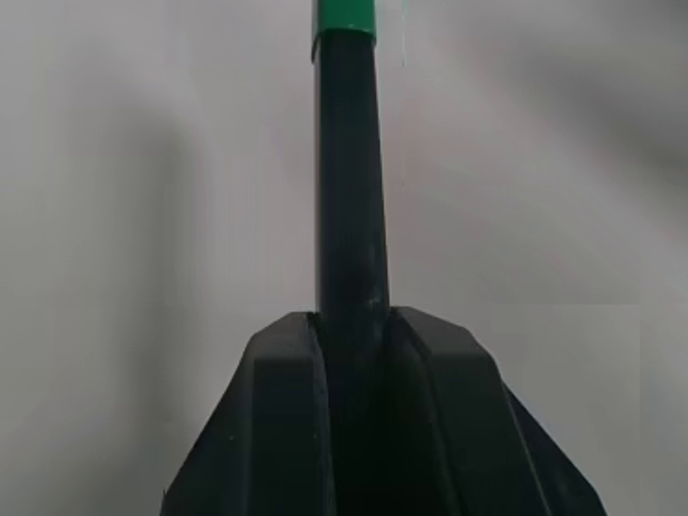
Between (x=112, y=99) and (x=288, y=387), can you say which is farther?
(x=112, y=99)

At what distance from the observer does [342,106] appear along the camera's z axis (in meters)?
0.11

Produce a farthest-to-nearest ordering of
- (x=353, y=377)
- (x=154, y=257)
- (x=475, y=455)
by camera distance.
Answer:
1. (x=154, y=257)
2. (x=353, y=377)
3. (x=475, y=455)

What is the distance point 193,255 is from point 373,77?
0.07m

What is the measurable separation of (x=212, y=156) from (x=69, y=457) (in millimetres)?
77

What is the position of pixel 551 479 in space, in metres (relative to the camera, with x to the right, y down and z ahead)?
(0.018, 0.020, 0.066)

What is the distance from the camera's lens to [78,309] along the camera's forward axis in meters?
0.15

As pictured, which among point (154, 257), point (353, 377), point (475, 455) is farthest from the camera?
point (154, 257)

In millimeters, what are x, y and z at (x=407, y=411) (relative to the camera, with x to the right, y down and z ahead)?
(6, 16, 76)

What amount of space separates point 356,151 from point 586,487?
0.06 metres

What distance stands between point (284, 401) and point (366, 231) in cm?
3.4

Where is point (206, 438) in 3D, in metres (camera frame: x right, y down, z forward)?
(-0.013, 0.017, 0.069)

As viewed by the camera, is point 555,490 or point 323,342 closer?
point 555,490

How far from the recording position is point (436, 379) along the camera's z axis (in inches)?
2.87

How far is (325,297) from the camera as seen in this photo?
9.2 centimetres

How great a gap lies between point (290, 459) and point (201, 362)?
0.09 m

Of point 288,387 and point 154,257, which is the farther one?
point 154,257

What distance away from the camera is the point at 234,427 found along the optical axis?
6.9 centimetres

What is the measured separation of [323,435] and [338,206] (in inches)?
1.58

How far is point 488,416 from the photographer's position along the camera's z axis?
2.72 inches

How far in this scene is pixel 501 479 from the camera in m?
0.06

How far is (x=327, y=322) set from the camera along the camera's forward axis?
9.0 centimetres

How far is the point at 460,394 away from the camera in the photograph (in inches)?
2.80
